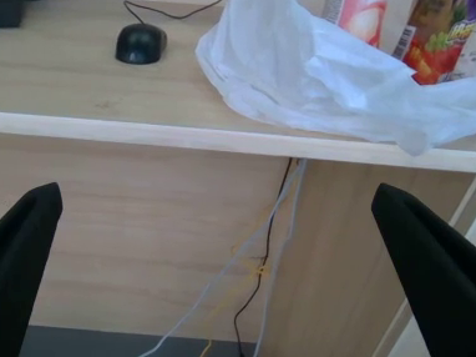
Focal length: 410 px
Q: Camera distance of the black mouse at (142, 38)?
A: 46.4 centimeters
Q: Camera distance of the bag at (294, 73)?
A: 30.5 centimeters
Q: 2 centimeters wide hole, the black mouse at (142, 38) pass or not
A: nope
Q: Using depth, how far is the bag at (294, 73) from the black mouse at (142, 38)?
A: 22.8 centimeters
